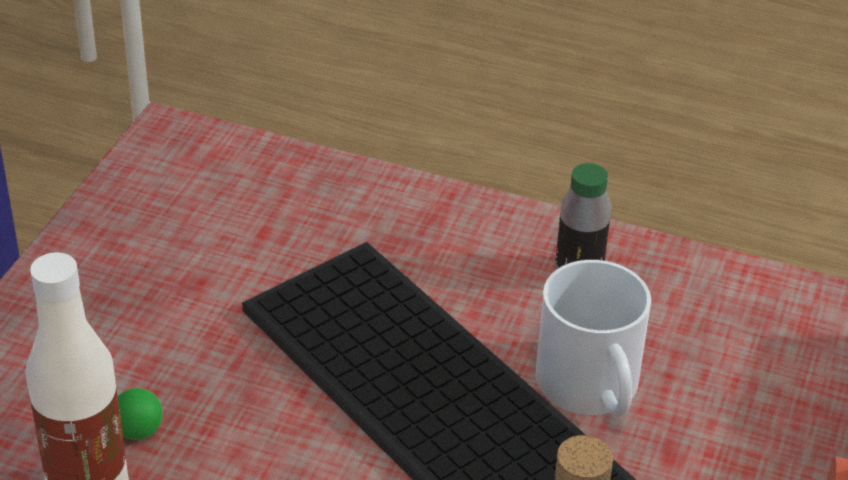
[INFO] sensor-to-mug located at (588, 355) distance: 1.31 meters
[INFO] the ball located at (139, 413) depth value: 1.30 meters
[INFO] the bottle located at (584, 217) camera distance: 1.42 meters
